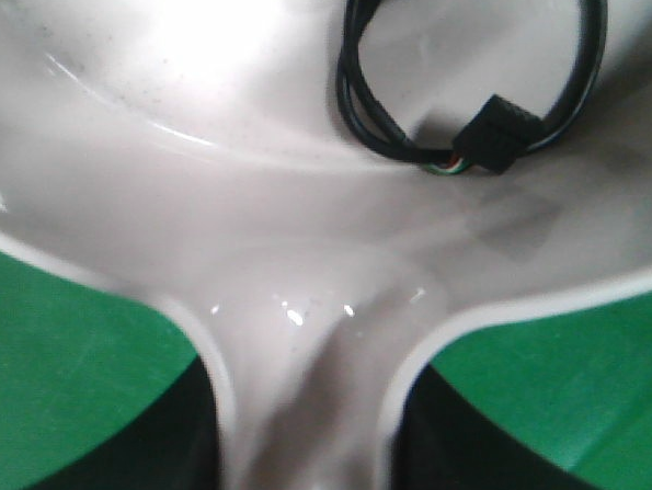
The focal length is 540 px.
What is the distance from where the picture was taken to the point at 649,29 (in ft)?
0.416

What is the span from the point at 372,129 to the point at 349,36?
2.3 cm

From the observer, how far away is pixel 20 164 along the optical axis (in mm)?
118

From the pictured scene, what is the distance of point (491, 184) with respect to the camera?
0.434 feet

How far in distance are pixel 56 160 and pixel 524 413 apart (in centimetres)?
17.6

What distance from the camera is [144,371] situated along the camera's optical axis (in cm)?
22.7

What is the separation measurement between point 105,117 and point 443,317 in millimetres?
98

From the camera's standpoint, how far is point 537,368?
0.204 m

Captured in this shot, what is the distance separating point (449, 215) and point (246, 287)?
5.1 centimetres

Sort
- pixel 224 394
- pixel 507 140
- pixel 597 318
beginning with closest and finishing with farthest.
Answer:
1. pixel 224 394
2. pixel 507 140
3. pixel 597 318

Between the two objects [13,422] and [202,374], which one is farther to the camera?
[13,422]

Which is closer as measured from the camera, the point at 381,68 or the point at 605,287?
the point at 605,287

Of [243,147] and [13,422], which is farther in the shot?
[13,422]

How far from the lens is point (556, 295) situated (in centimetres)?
10.2

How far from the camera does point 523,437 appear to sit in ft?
0.675

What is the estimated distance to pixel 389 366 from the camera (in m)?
0.093

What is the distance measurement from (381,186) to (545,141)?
0.040m

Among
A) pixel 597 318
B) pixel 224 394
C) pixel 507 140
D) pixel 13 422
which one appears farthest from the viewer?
pixel 13 422

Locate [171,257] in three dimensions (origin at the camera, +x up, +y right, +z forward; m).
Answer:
(-0.003, -0.035, 0.120)

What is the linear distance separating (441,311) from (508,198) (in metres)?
0.042

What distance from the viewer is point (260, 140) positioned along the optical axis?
141 millimetres

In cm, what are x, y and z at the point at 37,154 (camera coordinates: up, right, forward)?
(2.1, -6.7, 12.3)

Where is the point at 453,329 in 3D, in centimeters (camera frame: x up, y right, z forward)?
(-1.4, 2.1, 9.0)
